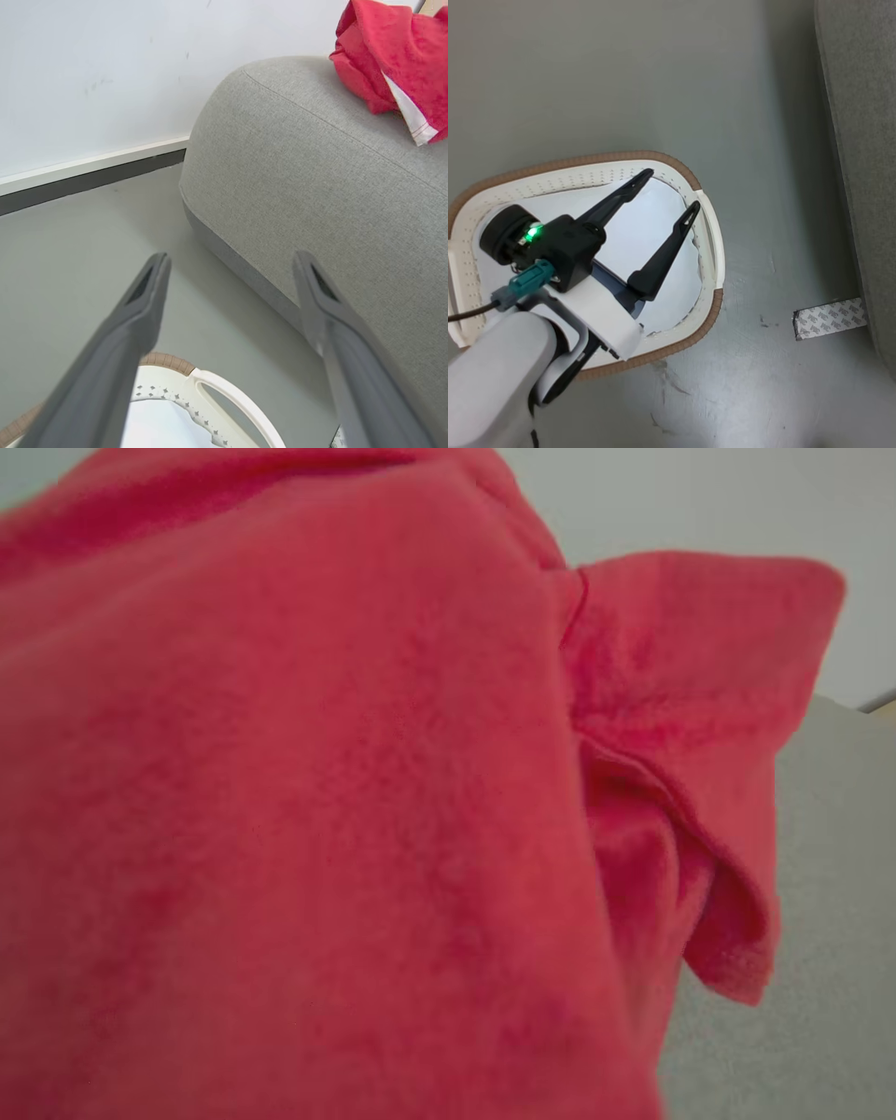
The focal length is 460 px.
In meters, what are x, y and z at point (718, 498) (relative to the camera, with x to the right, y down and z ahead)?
(0.258, -0.271, 0.462)

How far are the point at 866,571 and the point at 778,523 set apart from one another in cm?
14.1

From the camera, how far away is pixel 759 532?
1.600 ft

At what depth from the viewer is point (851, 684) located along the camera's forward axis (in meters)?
0.68

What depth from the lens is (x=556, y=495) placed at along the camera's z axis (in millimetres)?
440

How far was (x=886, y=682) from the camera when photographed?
0.68m

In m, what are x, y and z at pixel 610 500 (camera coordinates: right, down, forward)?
(0.150, -0.265, 0.451)

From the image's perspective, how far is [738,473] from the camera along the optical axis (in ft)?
1.44

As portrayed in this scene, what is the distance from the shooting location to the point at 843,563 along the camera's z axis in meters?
0.51

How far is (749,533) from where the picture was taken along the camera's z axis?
48.9 cm

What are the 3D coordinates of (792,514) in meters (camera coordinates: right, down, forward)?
(0.338, -0.265, 0.476)

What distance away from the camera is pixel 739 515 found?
1.560 ft

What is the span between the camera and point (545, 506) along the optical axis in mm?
447
